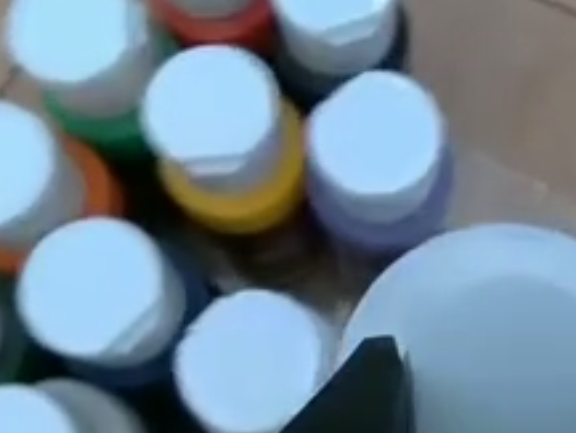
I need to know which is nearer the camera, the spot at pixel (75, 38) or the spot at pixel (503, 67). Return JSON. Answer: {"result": "spot at pixel (75, 38)"}
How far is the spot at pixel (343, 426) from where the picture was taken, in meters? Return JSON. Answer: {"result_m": 0.080}
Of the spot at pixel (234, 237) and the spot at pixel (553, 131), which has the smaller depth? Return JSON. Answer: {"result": "spot at pixel (234, 237)"}
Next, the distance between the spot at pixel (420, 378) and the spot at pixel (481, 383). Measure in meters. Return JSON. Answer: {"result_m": 0.007}
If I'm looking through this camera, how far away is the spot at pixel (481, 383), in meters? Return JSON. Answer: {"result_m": 0.094}
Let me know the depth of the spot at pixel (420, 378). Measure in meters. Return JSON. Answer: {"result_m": 0.094}
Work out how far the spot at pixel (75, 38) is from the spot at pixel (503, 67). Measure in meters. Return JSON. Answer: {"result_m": 0.151}
